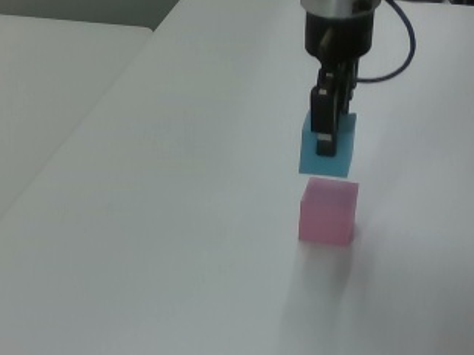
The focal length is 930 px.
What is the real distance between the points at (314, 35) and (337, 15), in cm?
4.2
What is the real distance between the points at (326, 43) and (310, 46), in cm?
2.5
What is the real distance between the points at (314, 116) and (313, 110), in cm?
0.9
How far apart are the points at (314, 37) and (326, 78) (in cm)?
4.9
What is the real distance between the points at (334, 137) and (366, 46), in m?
0.115
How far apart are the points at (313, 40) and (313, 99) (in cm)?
6.6
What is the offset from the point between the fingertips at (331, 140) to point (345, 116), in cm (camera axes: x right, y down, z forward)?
1.8, -3.1, 0.6
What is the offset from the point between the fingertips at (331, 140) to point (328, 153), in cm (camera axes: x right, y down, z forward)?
-1.1, 1.8, -3.5
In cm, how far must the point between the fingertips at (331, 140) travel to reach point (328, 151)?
4.3
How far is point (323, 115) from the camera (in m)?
1.052
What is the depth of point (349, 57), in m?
1.034
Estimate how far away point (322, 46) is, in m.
1.034
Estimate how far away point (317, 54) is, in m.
1.044
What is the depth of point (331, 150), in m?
1.109
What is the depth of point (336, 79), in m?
1.047
